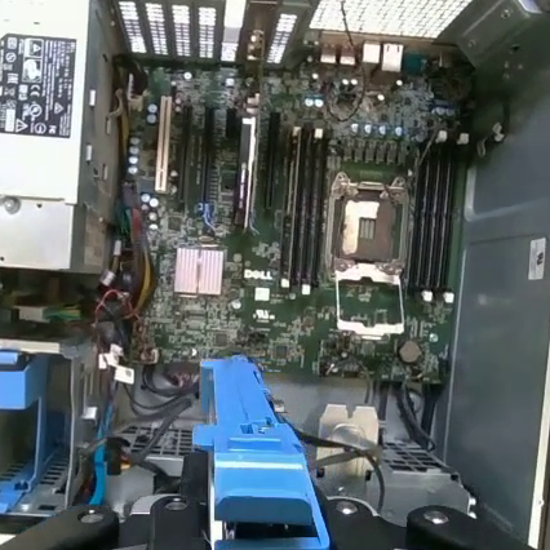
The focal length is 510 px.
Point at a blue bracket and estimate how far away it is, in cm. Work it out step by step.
Position in the image: (262, 484)
Endpoints: (215, 492), (309, 475)
Size in pixels = sqrt((309 - 215)^2 + (492 - 475)^2) = 96 px
True size ≈ 1.9 cm
Distance = focal length * true size / size in pixels = 510 * 1.9 / 96 = 10.1 cm
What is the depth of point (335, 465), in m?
0.415
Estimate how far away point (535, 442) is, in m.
0.358
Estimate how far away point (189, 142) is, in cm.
47.9
